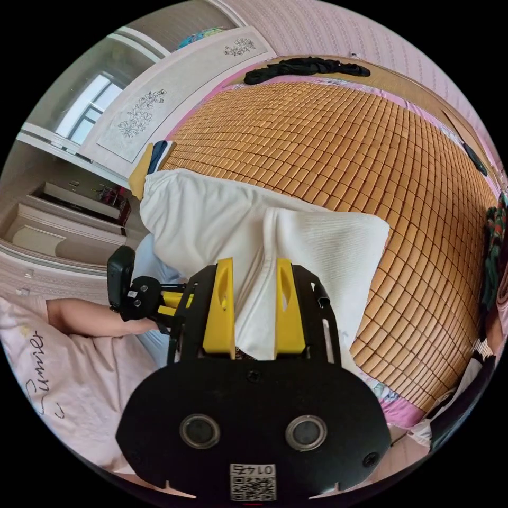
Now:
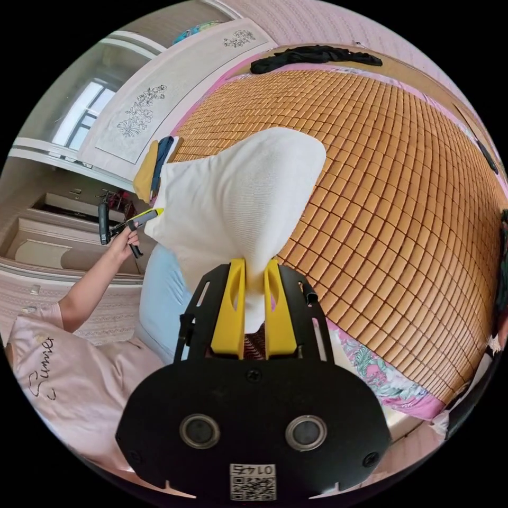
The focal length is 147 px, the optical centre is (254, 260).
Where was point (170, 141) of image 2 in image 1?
[163, 144]
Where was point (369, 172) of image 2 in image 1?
[324, 173]
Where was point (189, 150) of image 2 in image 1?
[179, 154]
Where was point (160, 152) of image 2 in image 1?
[154, 155]
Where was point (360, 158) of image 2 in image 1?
[318, 161]
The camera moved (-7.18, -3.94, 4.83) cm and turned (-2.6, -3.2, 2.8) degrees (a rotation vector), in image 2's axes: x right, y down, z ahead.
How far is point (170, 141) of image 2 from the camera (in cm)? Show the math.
Match in image 1: (163, 144)
Lens distortion: too large to triangulate
Estimated depth ≈ 48.9 cm
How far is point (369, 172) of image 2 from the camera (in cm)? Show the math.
Match in image 1: (324, 173)
Lens distortion: too large to triangulate
Estimated depth ≈ 21.7 cm
